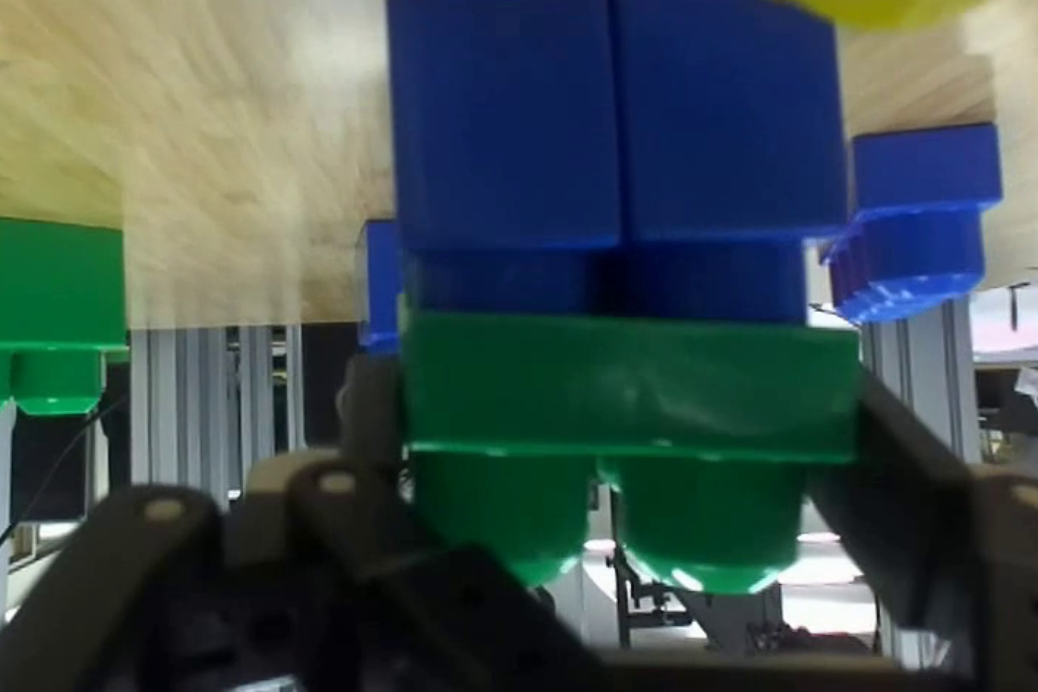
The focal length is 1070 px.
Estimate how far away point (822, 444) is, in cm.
14.0
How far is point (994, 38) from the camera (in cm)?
18.1
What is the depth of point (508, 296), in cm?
14.6
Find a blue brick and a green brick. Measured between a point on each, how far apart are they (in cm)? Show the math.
Blue brick: pixel (615, 114), depth ≈ 14.4 cm
Green brick: pixel (630, 386), depth ≈ 13.8 cm
Gap across the image ≈ 3.6 cm
Depth gap = 14.4 - 13.8 = 0.6 cm
Total distance = √(gap across the image² + depth gap²) = √(3.6² + 0.6²) = 3.6 cm
